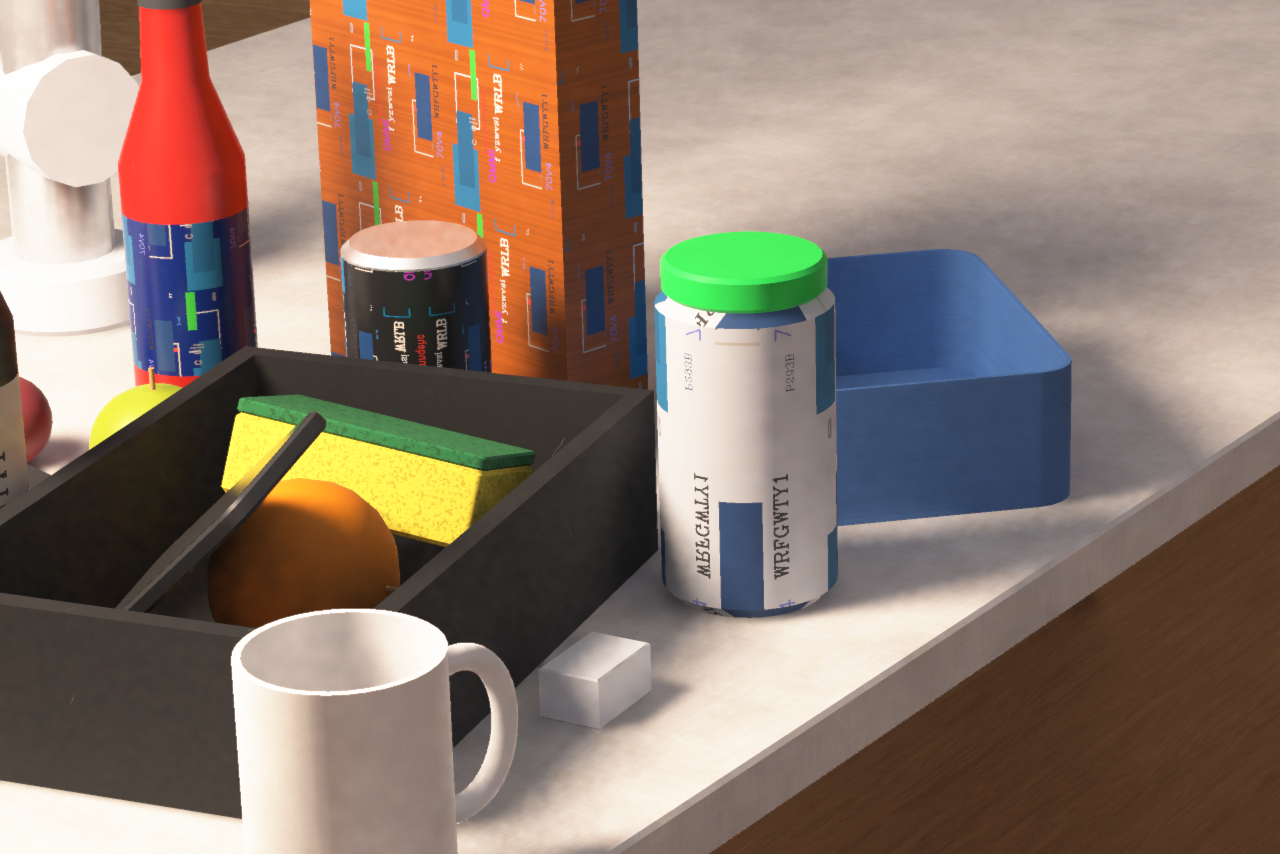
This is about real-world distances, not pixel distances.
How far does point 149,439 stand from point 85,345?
35.4 centimetres

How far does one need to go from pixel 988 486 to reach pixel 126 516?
0.387m

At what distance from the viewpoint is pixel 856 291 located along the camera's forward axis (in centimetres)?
183.3

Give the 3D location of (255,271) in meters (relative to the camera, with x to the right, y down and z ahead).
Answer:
(-0.212, -0.086, 2.046)

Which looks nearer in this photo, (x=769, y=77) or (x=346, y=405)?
(x=346, y=405)

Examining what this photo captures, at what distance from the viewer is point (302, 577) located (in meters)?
1.466

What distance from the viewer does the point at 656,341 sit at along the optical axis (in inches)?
61.18

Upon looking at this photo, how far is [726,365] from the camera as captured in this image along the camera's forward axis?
5.004 ft

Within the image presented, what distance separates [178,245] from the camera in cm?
173.4

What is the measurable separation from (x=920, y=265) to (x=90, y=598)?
1.593ft

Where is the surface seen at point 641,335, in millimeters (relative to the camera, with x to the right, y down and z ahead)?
(1, -44, 1771)

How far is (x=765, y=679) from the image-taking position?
1509 millimetres

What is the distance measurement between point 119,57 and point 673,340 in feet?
14.908

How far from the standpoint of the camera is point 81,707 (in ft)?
4.623

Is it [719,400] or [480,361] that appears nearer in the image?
[719,400]

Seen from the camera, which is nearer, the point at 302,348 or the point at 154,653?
the point at 154,653

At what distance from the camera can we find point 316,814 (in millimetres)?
1278
